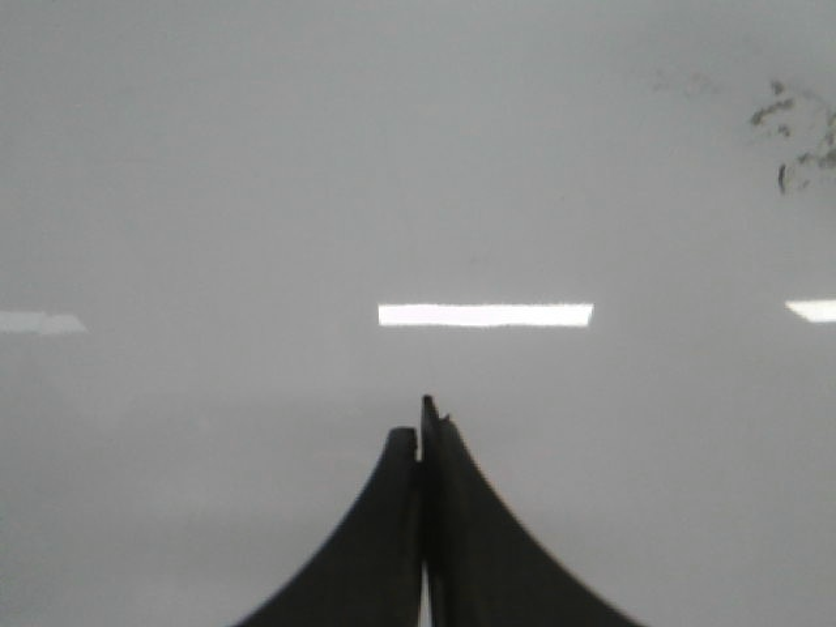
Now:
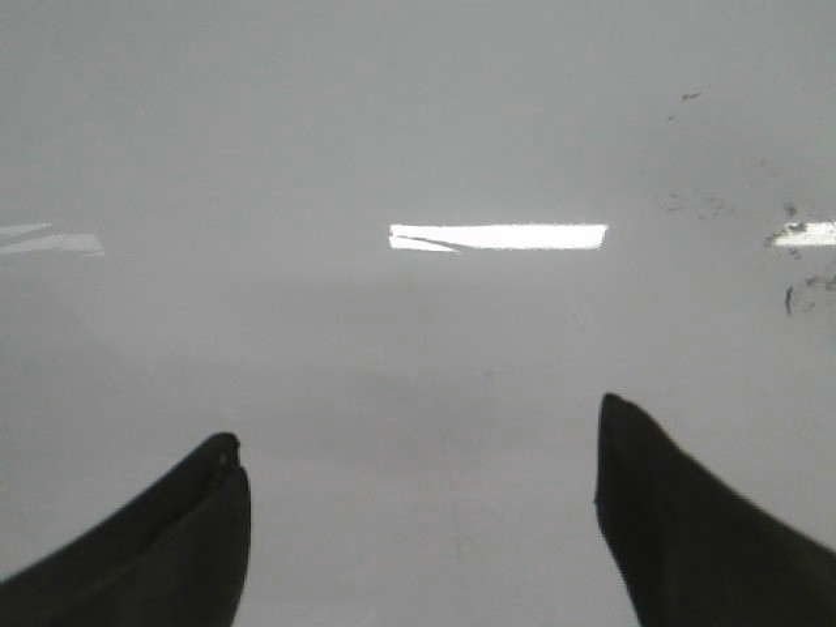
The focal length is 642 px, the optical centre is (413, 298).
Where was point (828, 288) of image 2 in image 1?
[821, 165]
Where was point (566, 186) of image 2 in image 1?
[547, 63]
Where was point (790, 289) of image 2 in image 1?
[783, 166]
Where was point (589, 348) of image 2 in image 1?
[576, 229]
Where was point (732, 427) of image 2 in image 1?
[731, 312]
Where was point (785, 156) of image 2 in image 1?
[767, 34]
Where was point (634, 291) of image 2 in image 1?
[621, 170]
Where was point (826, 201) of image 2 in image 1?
[812, 79]
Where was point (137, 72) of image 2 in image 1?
out of view
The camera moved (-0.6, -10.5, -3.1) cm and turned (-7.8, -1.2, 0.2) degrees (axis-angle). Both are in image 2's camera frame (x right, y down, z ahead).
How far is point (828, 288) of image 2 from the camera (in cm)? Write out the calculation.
Same point in image 1: (821, 165)
Lens distortion: small
Without the rotation = (821, 165) rotated by (7.8, 1.2, -0.2) degrees = (856, 66)
Parallax in y = 66 − 288 = -222 px
Pixels from centre = 66 − 298 = -232 px
Depth = (focal length × move down − pixels from centre × move ahead) ÷ parallax = (642 × (-10.5) − (-232) × (-3.1)) ÷ (-222) = (-6741 − 719.2) ÷ (-222) = -7460.2 ÷ (-222) = 33.6 cm
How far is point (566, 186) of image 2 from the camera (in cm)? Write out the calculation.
Same point in image 1: (547, 63)
Lens distortion: small
Without the rotation = (547, 63) rotated by (7.8, 1.2, -0.2) degrees = (569, -44)
Parallax in y = -44 − 186 = -230 px
Pixels from centre = -44 − 298 = -342 px
Depth = (focal length × move down − pixels from centre × move ahead) ÷ parallax = (642 × (-10.5) − (-342) × (-3.1)) ÷ (-230) = (-6741 − 1060.2) ÷ (-230) = -7801.2 ÷ (-230) = 33.9 cm
